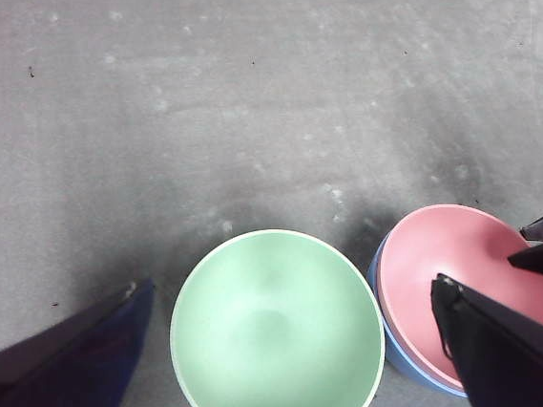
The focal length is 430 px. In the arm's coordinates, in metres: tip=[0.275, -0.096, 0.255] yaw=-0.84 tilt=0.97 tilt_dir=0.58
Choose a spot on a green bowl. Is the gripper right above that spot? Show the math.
Green bowl: pixel (277, 334)
Spot straight below the gripper: (228, 405)
Offset right in the image ≈ 0.041 m
Offset up in the image ≈ 0.062 m
Image right, in the arm's axes = (cos(yaw), sin(yaw)) = (cos(-0.84), sin(-0.84)) = (0.667, -0.745)
Image up, in the arm's axes = (-sin(yaw), cos(yaw)) = (0.745, 0.667)
Move = offset right × image right + offset up × image up = 0.041 × (0.667, -0.745) + 0.062 × (0.745, 0.667) = (0.074, 0.011) m
Goal = tip + move = (0.275, -0.096) + (0.074, 0.011) = (0.349, -0.085) m
Length of the move = √(0.074² + 0.011²) = 0.075 m
Lined up (within 0.02 m)? 0.075 ≥ 0.02, so no
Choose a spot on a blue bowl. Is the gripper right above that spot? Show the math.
Blue bowl: pixel (397, 356)
Spot straight below the gripper: (228, 405)
Offset right in the image ≈ 0.126 m
Offset up in the image ≈ 0.037 m
Image right, in the arm's axes = (cos(yaw), sin(yaw)) = (cos(-0.84), sin(-0.84)) = (0.667, -0.745)
Image up, in the arm's axes = (-sin(yaw), cos(yaw)) = (0.745, 0.667)
Move = offset right × image right + offset up × image up = 0.126 × (0.667, -0.745) + 0.037 × (0.745, 0.667) = (0.112, -0.069) m
Goal = tip + move = (0.275, -0.096) + (0.112, -0.069) = (0.387, -0.165) m
Length of the move = √(0.112² + (-0.069)²) = 0.132 m
Lined up (within 0.02 m)? 0.132 ≥ 0.02, so no
